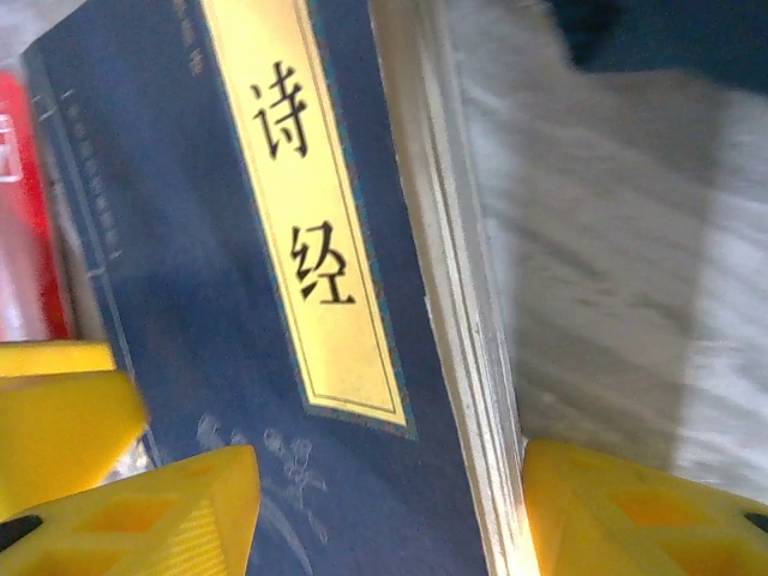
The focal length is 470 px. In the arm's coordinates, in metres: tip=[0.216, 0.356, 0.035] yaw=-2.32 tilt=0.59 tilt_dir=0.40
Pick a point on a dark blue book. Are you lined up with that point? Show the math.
Dark blue book: at (217, 131)
Going straight down, the gripper lands at: (403, 453)
Error right in the image ~ -0.046 m
Error up in the image ~ 0.067 m
Image right, in the arm's axes = (cos(yaw), sin(yaw)) = (cos(-2.32), sin(-2.32)) = (-0.681, -0.732)
Image up, in the arm's axes = (-sin(yaw), cos(yaw)) = (0.732, -0.681)
Move = error right * image right + error up * image up = -0.046 * (-0.681, -0.732) + 0.067 * (0.732, -0.681) = (0.080, -0.012) m
Goal = tip + move = (0.216, 0.356) + (0.080, -0.012) = (0.296, 0.344) m
Distance to move = sqrt(0.080**2 + (-0.012)**2) = 0.081 m
Lined up (within 0.02 m)? 0.081 >= 0.02, so no
